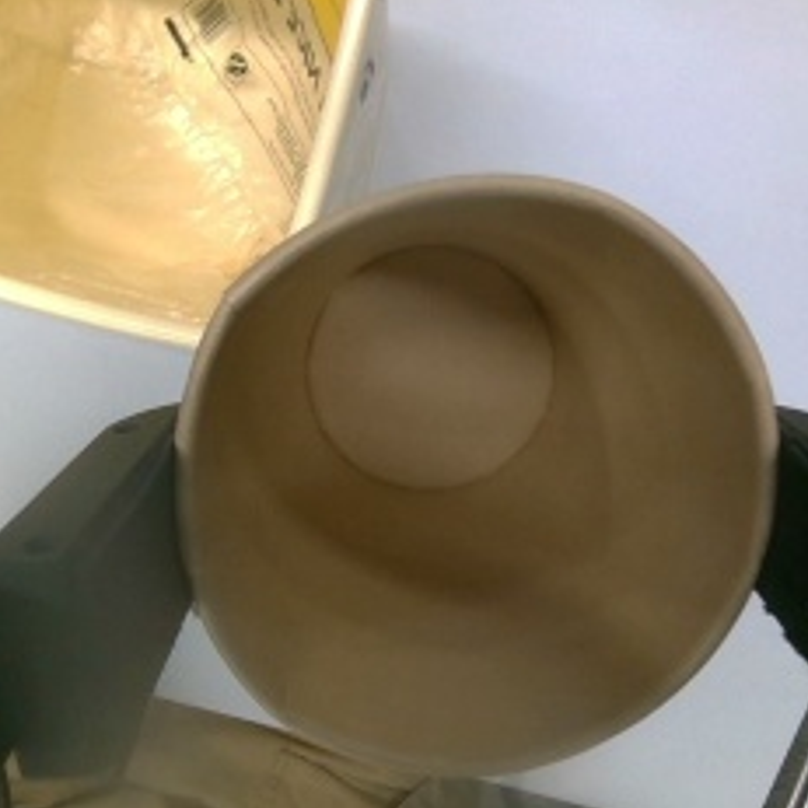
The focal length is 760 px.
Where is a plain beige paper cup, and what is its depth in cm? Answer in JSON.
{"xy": [477, 431], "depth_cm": 17.4}
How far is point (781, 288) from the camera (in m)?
0.404
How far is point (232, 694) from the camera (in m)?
0.448
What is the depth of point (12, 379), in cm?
40.4
